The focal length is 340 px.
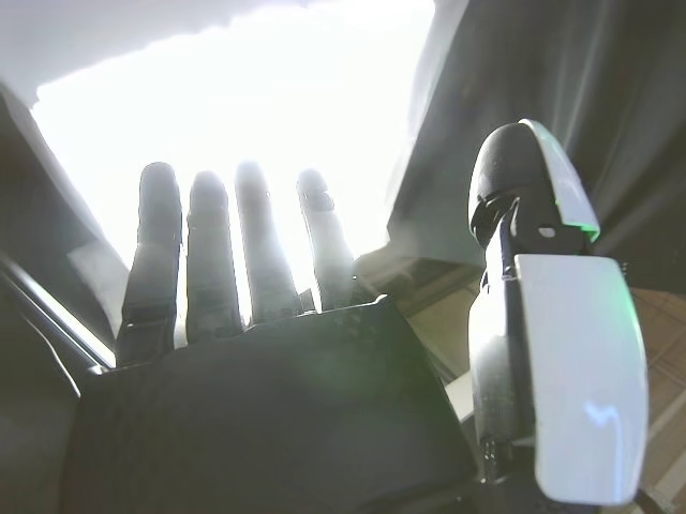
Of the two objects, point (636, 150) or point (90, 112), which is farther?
point (636, 150)

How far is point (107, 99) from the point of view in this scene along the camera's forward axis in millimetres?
258

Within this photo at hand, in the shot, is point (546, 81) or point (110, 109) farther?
point (546, 81)

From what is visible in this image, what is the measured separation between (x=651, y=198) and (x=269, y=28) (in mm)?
712

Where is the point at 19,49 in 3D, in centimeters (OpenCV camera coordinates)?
(-22.1, -15.4, 21.3)

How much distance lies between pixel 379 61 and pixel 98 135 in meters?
0.279

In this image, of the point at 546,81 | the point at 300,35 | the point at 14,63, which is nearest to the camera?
the point at 14,63

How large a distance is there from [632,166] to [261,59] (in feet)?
2.124

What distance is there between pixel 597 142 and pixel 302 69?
535 mm

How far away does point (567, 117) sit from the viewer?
0.536m

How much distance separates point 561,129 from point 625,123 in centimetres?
10.1

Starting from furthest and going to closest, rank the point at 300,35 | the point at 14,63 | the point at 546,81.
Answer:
the point at 546,81 > the point at 300,35 > the point at 14,63

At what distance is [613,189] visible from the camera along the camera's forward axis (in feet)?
2.023

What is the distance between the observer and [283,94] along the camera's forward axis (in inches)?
12.81

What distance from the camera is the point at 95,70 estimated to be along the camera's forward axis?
0.797 feet

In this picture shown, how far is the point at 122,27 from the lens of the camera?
0.773 feet

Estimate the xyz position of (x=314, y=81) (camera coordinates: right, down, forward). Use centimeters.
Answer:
(-3.0, -19.2, 33.3)

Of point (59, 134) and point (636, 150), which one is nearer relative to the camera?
point (59, 134)

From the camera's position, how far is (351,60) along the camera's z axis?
34.0cm

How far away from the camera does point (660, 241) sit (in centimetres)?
65.3

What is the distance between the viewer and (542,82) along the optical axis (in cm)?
49.9

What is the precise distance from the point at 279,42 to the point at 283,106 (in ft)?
0.181

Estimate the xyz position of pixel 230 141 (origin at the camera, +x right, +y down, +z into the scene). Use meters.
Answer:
(-0.111, -0.131, 0.329)
